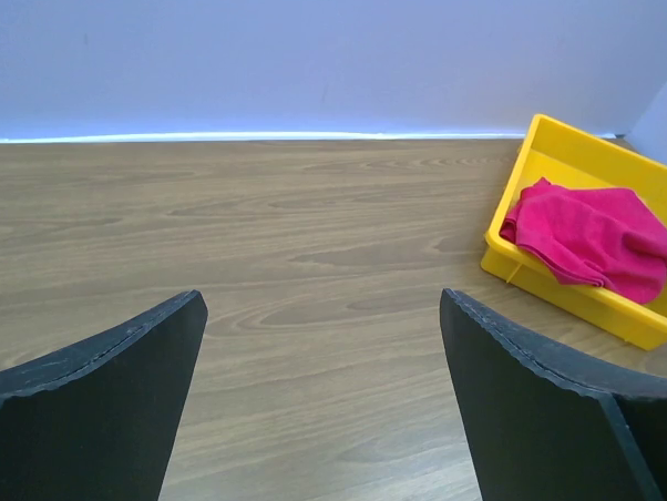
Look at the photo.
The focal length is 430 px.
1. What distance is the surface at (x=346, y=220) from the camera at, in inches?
22.1 in, roughly.
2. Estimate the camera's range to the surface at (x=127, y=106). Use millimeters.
Close to 575 mm.
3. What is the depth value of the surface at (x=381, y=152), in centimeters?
Somewhere near 67.7 cm.
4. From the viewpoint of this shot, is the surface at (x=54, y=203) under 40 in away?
Yes.
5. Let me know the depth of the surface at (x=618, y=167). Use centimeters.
Depth: 71.9 cm.
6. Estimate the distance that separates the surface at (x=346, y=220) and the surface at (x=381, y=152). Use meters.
Around 0.172 m, point to point.
